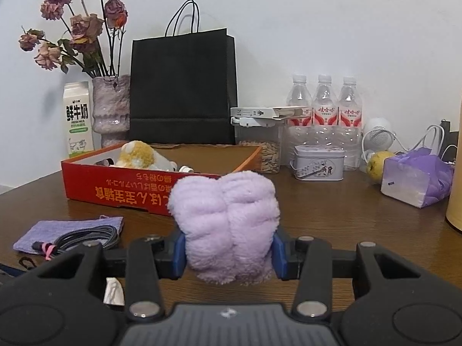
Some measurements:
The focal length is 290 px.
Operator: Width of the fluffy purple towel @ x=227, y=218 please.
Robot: 4.2 centimeters
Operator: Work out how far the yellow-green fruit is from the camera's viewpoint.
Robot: 50.8 centimeters
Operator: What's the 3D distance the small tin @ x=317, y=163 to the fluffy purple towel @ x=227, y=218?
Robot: 48.0 centimeters
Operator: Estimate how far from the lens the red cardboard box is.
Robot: 43.5 centimeters
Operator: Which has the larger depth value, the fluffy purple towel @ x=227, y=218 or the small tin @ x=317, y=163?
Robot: the small tin
